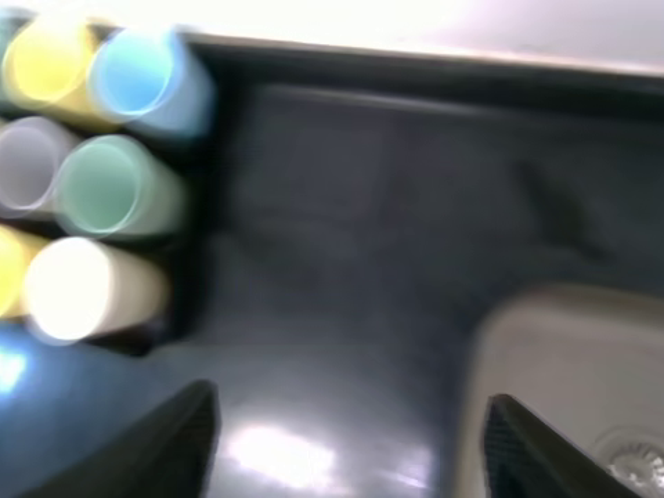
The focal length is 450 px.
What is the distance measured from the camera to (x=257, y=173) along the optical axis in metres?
0.41

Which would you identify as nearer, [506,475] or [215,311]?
[506,475]

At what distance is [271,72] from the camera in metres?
0.41

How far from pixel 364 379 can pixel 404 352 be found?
0.04 metres

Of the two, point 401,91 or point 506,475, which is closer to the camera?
point 506,475

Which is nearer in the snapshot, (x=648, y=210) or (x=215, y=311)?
(x=648, y=210)

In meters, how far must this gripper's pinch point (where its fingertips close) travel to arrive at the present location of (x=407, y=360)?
0.28

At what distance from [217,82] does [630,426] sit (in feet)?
1.43

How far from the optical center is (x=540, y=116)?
1.179ft

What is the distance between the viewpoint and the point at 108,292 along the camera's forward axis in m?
0.33

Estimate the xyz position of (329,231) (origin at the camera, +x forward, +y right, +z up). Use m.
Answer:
(0.393, -0.001, 0.015)

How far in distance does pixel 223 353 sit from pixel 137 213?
0.471 feet

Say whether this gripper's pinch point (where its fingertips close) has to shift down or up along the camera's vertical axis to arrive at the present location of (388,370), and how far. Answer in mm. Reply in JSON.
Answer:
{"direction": "down", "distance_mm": 70}

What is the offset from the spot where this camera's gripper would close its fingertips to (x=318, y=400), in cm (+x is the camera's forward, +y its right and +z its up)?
(28.4, -1.6, -9.8)

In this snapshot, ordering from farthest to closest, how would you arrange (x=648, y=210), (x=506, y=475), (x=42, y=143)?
(x=42, y=143), (x=648, y=210), (x=506, y=475)

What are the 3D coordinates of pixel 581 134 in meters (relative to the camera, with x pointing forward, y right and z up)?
(0.352, 0.200, 0.091)

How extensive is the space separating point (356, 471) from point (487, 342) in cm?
15.2

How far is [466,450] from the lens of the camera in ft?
1.14

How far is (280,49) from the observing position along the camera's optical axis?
0.38 meters

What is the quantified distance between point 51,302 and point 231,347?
14.3 centimetres

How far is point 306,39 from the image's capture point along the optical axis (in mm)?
369

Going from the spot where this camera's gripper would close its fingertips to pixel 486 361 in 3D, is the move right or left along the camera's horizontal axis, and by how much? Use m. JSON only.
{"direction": "right", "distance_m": 0.118}

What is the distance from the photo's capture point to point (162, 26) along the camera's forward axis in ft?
1.19

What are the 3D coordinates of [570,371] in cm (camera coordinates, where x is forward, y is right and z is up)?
(33.4, 18.2, -9.3)

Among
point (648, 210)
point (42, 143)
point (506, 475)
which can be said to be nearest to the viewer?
point (506, 475)

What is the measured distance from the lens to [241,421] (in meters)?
0.40

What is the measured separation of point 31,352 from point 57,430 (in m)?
0.08
